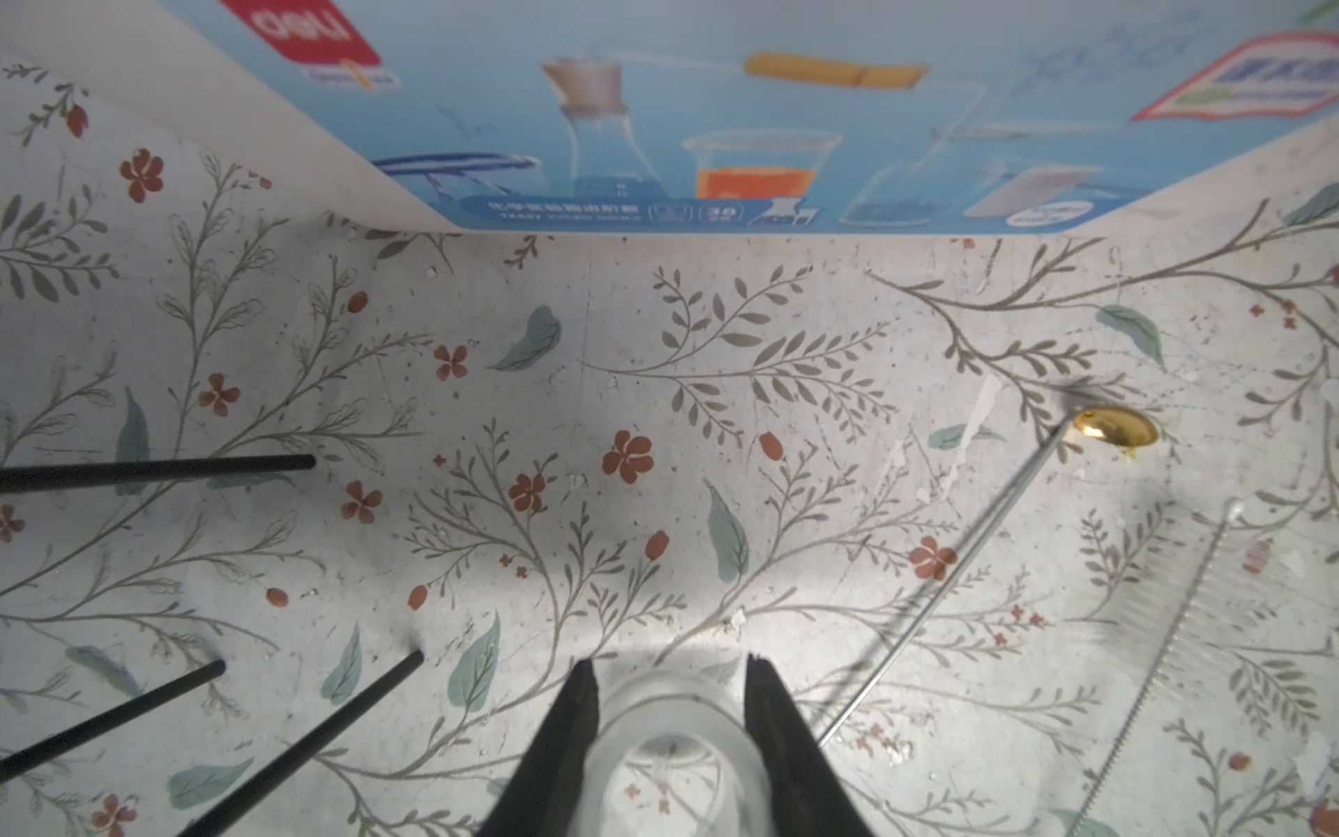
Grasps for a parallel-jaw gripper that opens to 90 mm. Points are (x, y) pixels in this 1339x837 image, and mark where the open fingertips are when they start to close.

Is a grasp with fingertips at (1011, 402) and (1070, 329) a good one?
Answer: No

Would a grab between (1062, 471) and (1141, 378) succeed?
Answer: Yes

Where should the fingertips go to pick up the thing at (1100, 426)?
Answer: [[1071, 460], [1133, 389]]

